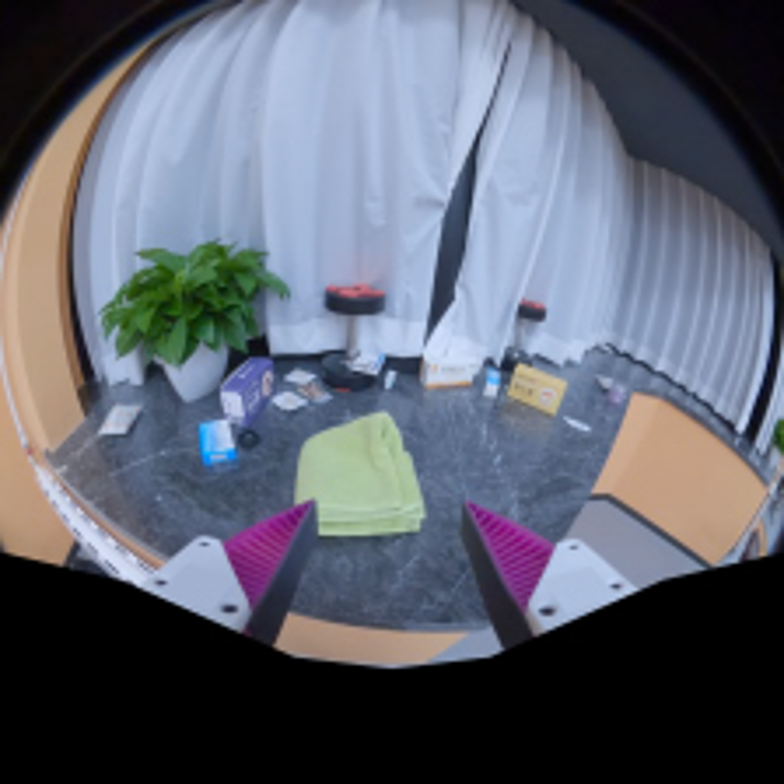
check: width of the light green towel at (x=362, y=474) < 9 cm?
No.
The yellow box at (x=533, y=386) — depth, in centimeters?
About 86.3 cm from the camera.
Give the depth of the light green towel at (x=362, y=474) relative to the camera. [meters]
Looks like 0.480 m.
